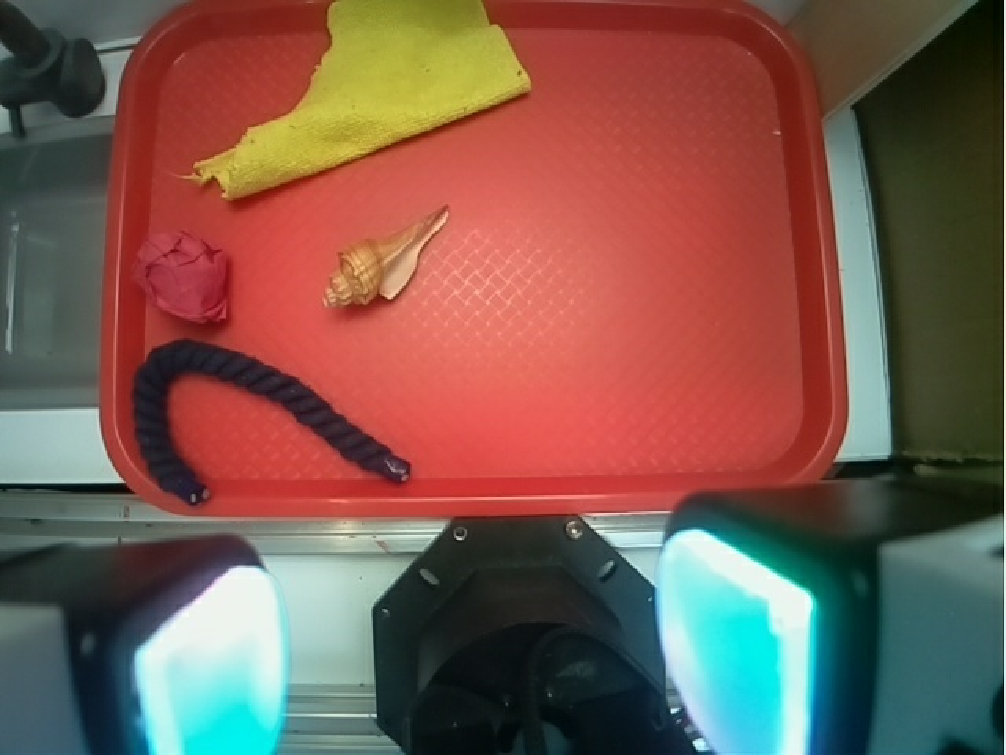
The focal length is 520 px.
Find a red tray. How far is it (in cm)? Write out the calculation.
Pixel: (660, 238)
Edge pixels: (106, 258), (837, 258)
Size in the image = 837 - 106 = 731 px
Physical size ≈ 42.4 cm
Distance from the camera = focal length · physical size / size in the image = 520 · 42.4 / 731 = 30.2 cm
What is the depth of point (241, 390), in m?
0.291
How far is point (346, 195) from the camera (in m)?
0.299
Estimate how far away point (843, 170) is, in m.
0.309
